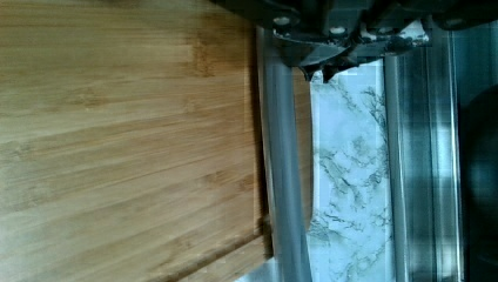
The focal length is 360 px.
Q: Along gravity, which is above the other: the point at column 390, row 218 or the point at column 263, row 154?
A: point at column 263, row 154
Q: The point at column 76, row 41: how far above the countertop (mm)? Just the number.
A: 22
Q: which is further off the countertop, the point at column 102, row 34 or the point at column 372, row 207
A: point at column 102, row 34
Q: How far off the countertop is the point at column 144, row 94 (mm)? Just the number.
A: 22
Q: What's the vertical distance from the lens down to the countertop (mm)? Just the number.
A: 158
